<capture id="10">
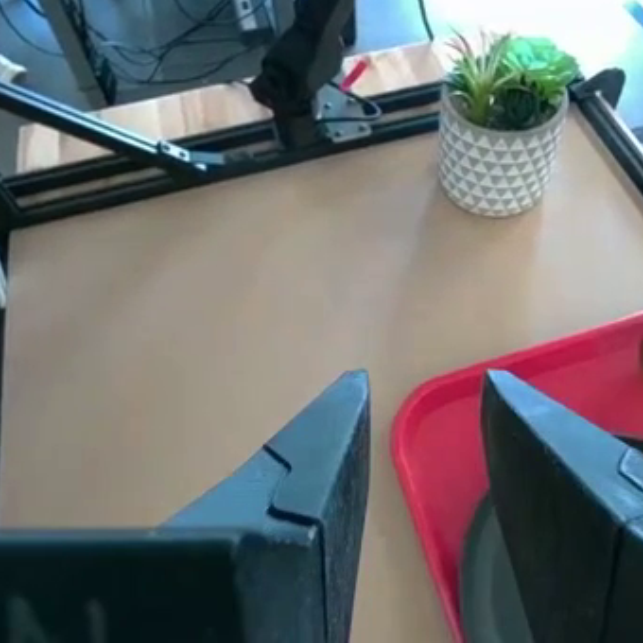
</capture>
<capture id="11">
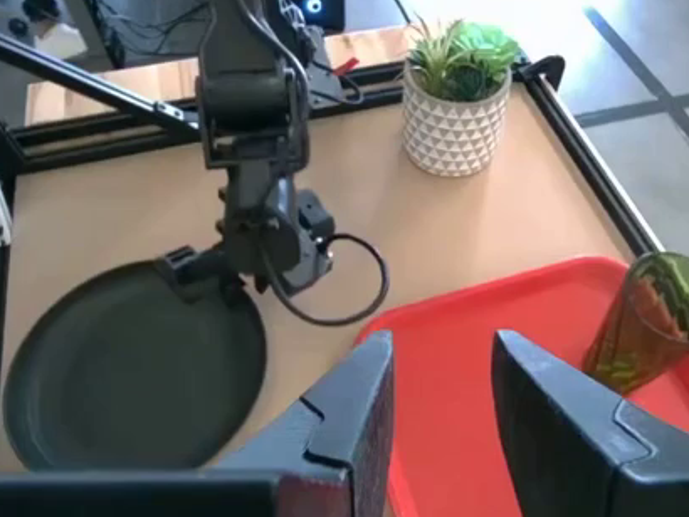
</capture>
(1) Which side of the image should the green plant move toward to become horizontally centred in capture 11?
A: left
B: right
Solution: A
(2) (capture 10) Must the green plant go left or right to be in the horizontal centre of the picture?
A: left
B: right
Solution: A
